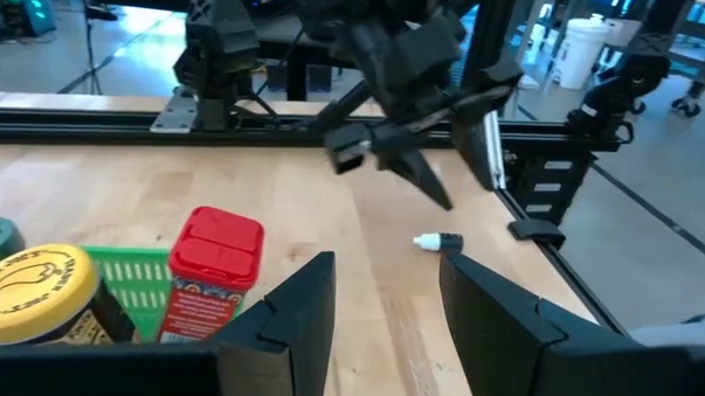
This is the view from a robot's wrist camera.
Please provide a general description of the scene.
The view shows a work table with dark gripper fingers in the foreground and black robotic equipment above the far side. Containers with yellow and red lids stand at the left beside a green basket, while a small dark and white object lies on its side towards the right. Further equipment and a pale floor are visible in the background.
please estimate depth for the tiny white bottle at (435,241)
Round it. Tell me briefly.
Looks like 15 inches.
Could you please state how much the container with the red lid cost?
The price of that container cannot be determined from the photo.
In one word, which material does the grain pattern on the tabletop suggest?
Wood
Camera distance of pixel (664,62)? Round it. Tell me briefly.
I'd say 20 inches.
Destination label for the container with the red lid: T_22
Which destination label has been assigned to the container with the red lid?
The label is T_22.
